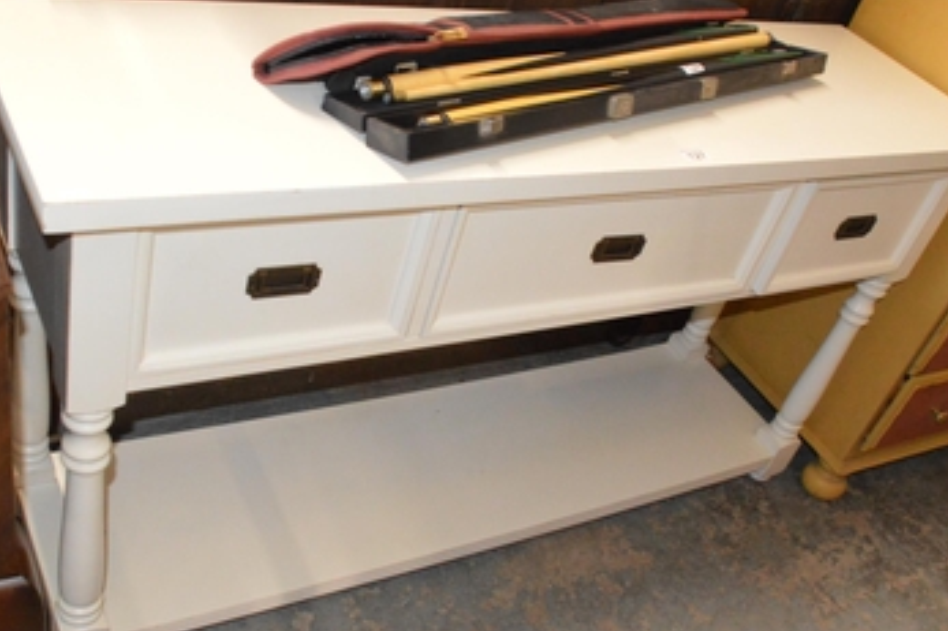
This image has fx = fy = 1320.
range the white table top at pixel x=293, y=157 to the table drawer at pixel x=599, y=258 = 1.7 feet.
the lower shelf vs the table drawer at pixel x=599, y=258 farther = The lower shelf.
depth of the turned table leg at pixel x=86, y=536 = 6.1 feet.
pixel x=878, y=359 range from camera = 8.7 feet.
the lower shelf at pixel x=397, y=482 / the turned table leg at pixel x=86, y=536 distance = 2.1 feet.
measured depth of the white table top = 5.3 feet.
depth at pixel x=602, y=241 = 6.3 feet.
